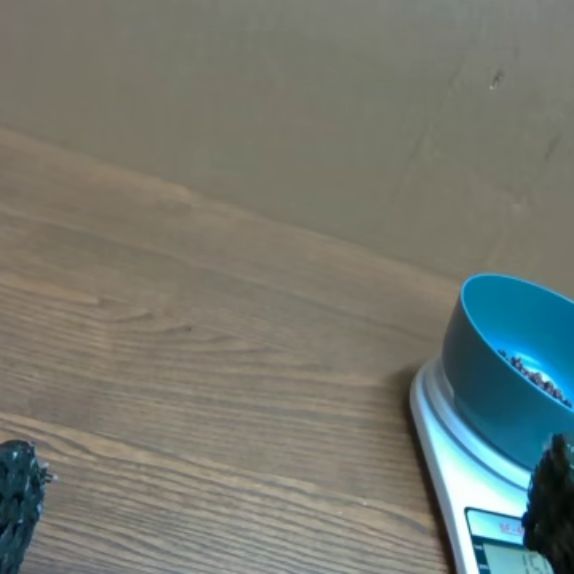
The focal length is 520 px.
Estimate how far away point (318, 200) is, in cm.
60.9
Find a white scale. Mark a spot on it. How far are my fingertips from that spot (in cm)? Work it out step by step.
Where the fingertips would meet: pixel (290, 472), depth ≈ 9.5 cm
White scale: pixel (479, 479), depth ≈ 32.6 cm
Ahead = object depth − fingertip depth = 32.6 − 9.5 = 23.1 cm
Right of the fingertips ≈ 11.7 cm
Down from the fingertips ≈ 8.6 cm
Total distance = √(ahead² + right² + down²) = √(23.1² + 11.7² + 8.6²) = 27.3 cm
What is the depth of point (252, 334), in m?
0.410
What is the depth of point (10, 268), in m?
0.372
